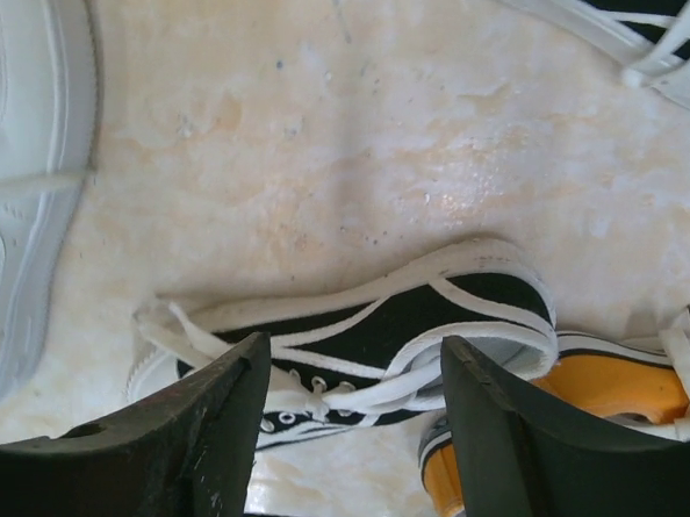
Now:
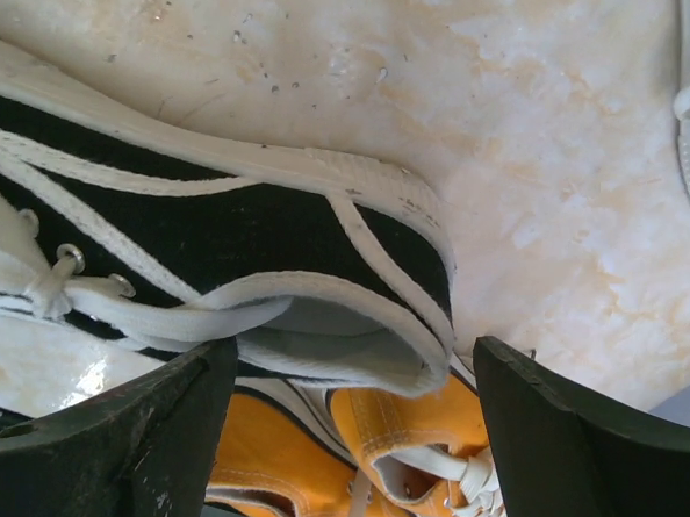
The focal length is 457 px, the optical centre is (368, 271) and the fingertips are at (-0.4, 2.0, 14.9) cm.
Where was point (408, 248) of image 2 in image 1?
[491, 285]
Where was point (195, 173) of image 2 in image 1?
[354, 310]
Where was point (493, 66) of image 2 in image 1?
[489, 148]
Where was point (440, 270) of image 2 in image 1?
[523, 286]
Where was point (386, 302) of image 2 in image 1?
[485, 324]
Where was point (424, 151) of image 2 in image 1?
[482, 220]
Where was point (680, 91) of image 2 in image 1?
[622, 75]
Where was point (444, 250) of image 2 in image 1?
[521, 273]
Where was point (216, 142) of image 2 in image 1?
[359, 288]
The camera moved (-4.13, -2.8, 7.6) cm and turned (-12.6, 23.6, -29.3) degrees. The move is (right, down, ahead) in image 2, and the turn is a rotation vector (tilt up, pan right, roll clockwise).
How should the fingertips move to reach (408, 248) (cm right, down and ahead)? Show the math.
Match in image 1: (491, 285)
Lens distortion: small
Corrected for the turn = (491, 285) rotated by (12.6, -23.6, 29.3) degrees = (310, 198)
Disparity in x = 310 − 408 = -98 px
Pixels from centre = 310 − 368 = -58 px
Depth = (focal length × move right − pixels from centre × move ahead) / disparity = (457 × (-4.13) − (-58) × 7.6) / (-98) = (-1887.41 − (-440.8)) / (-98) = -1446.61 / (-98) = 14.8 cm
Right of the camera = (x − centre x) × depth / focal length = (408 − 368) × 14.8 / 457 = 1.3 cm
Down from the camera = (y − centre y) × depth / focal length = (248 − 271) × 14.8 / 457 = -0.7 cm
From the fingertips = (right, down, depth) − fingertips = (1.3, -0.7, 14.8) − (-0.4, 2.0, 14.9) = (1.7, -2.7, -0.1) cm
Between the fingers? no
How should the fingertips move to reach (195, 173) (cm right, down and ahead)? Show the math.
Match in image 1: (354, 310)
Lens distortion: small
Corrected for the turn = (354, 310) rotated by (12.6, -23.6, 29.3) degrees = (166, 146)
Disparity in x = 166 − 195 = -29 px
Pixels from centre = 166 − 368 = -202 px
Depth = (focal length × move right − pixels from centre × move ahead) / disparity = (457 × (-4.13) − (-202) × 7.6) / (-29) = (-1887.41 − (-1535.2)) / (-29) = -352.21 / (-29) = 12.1 cm
Right of the camera = (x − centre x) × depth / focal length = (195 − 368) × 12.1 / 457 = -4.6 cm
Down from the camera = (y − centre y) × depth / focal length = (173 − 271) × 12.1 / 457 = -2.6 cm
From the fingertips = (right, down, depth) − fingertips = (-4.6, -2.6, 12.1) − (-0.4, 2.0, 14.9) = (-4.2, -4.6, -2.8) cm
Between the fingers? no
